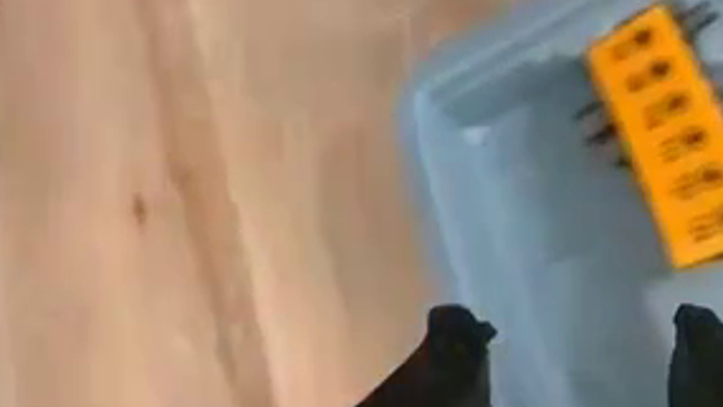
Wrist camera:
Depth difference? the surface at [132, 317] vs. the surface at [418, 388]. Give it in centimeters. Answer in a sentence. The depth gap between the surface at [418, 388] and the farther surface at [132, 317] is 16 centimeters.
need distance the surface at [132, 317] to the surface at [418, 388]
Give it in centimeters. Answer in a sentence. The distance of the surface at [132, 317] from the surface at [418, 388] is about 17 centimeters.
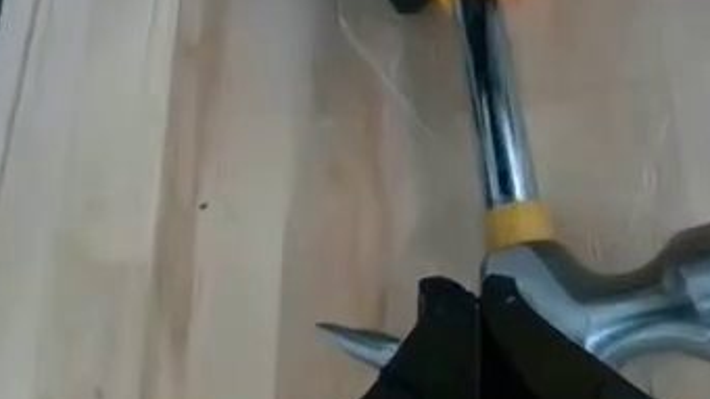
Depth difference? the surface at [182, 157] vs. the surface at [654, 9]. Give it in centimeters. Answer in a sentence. The depth gap between the surface at [654, 9] and the farther surface at [182, 157] is 6 centimeters.
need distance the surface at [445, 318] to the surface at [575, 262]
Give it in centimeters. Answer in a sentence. The distance of the surface at [445, 318] from the surface at [575, 262] is about 4 centimeters.
